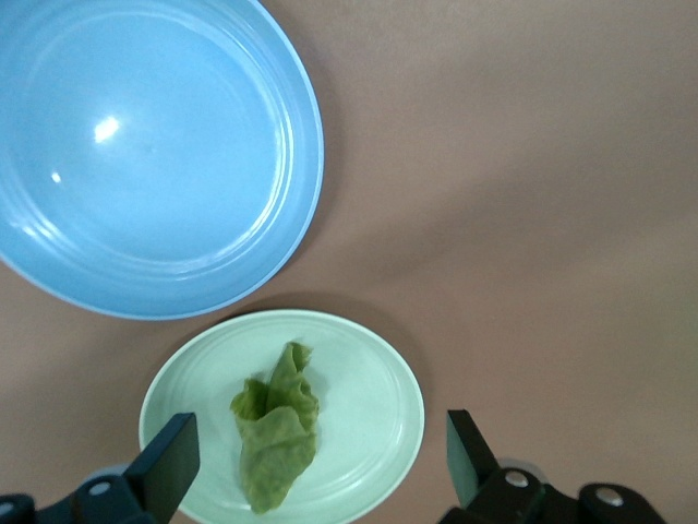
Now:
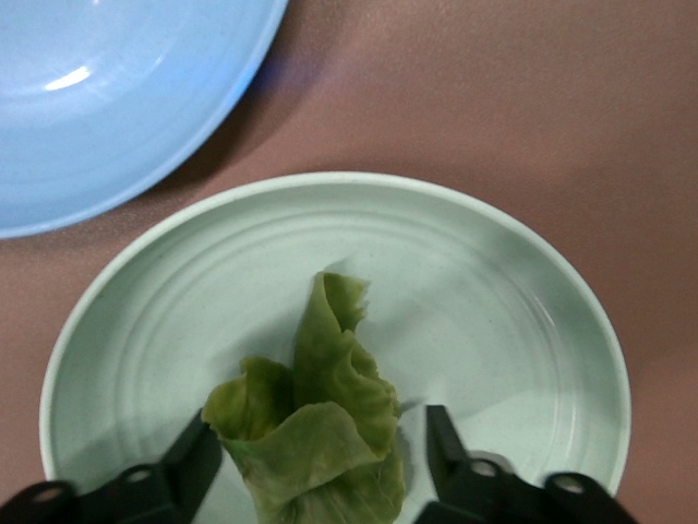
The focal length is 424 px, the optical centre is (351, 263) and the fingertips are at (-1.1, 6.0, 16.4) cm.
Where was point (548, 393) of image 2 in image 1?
[392, 411]
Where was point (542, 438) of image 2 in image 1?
[387, 432]
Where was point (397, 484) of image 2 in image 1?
[312, 447]
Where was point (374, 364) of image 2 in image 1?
[310, 387]
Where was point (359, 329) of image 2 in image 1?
[304, 370]
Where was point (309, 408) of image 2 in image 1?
[279, 409]
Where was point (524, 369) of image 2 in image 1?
[382, 399]
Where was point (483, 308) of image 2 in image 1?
[366, 366]
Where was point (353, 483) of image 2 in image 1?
[292, 444]
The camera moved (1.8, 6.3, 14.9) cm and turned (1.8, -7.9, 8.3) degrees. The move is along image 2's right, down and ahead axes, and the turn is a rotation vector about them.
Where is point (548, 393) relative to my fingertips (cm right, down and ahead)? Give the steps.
Match in image 1: (392, 411)
Lens distortion: small
Without the rotation = (392, 411) rotated by (-1.8, 7.9, -8.3) degrees = (476, 418)
Parallax in x = 476 - 548 = -72 px
Pixels from centre = 476 - 351 = 125 px
Depth = (focal length * move right - pixels from centre * move ahead) / parallax = (424 * 1.8 - 125 * 14.9) / (-72) = (763.2 - 1862.5) / (-72) = -1099.3 / (-72) = 15.3 cm
Right of the camera = (x - centre x) * depth / focal length = (548 - 351) * 15.3 / 424 = 7.1 cm
Down from the camera = (y - centre y) * depth / focal length = (393 - 263) * 15.3 / 424 = 4.7 cm
Offset = (right, down, depth) - fingertips = (7.1, 4.7, 15.3) - (-1.1, 6.0, 16.4) = (8.2, -1.3, -1.1) cm
If I closed now, would that point be between the fingertips? no
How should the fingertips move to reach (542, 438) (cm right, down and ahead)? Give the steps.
Match in image 1: (387, 432)
Lens distortion: small
Without the rotation = (387, 432) rotated by (-1.8, 7.9, -8.3) degrees = (474, 441)
Parallax in x = 474 - 542 = -68 px
Pixels from centre = 474 - 351 = 123 px
Depth = (focal length * move right - pixels from centre * move ahead) / parallax = (424 * 1.8 - 123 * 14.9) / (-68) = (763.2 - 1832.7) / (-68) = -1069.5 / (-68) = 15.7 cm
Right of the camera = (x - centre x) * depth / focal length = (542 - 351) * 15.7 / 424 = 7.1 cm
Down from the camera = (y - centre y) * depth / focal length = (438 - 263) * 15.7 / 424 = 6.5 cm
Offset = (right, down, depth) - fingertips = (7.1, 6.5, 15.7) - (-1.1, 6.0, 16.4) = (8.2, 0.5, -0.7) cm
If I closed now, would that point be between the fingertips? no
